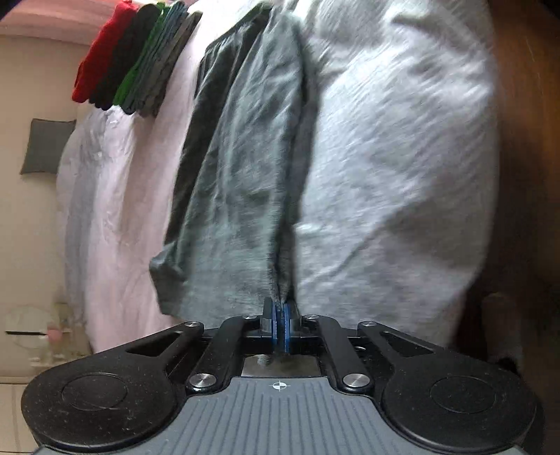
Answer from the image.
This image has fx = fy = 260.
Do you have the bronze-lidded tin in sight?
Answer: No.
Find the limp grey shorts. Give the pixel, then the depth in cm. If something is missing from the image, reply "missing".
Answer: <242, 147>, 21.6 cm
Along the viewing direction, how far away is point <462, 211>?
Answer: 10.4 cm.
In terms of distance from the camera, does point <268, 154> exceed point <368, 335>?
Answer: Yes.
